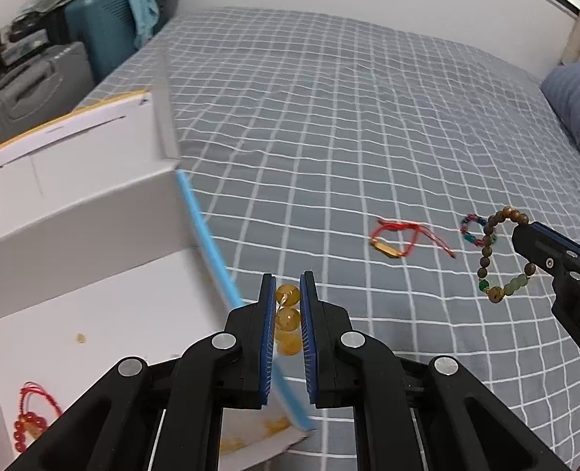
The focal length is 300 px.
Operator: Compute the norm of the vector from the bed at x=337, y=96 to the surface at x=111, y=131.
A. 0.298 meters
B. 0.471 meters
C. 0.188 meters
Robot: B. 0.471 meters
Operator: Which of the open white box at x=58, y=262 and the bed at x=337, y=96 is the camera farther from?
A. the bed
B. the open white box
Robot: A. the bed
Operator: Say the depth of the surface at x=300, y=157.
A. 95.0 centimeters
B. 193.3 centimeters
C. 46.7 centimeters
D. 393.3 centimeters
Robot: C. 46.7 centimeters
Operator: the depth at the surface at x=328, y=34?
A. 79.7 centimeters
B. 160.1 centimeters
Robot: A. 79.7 centimeters
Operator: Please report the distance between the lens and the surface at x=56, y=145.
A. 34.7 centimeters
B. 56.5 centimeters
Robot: A. 34.7 centimeters
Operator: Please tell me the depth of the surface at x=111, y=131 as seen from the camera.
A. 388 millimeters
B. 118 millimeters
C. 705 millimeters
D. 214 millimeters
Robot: A. 388 millimeters
